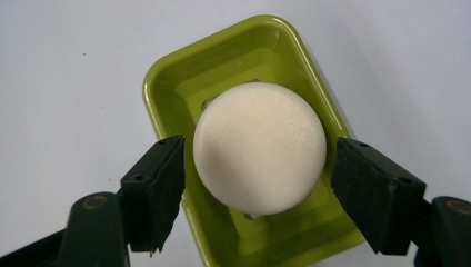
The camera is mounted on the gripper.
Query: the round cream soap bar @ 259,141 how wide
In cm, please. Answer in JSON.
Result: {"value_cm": 6.1}
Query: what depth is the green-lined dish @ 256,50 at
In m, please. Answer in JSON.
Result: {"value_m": 0.147}
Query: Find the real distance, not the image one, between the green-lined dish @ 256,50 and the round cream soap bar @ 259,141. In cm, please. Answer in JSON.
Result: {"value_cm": 6.5}
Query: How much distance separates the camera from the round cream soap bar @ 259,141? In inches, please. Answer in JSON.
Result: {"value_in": 4.4}
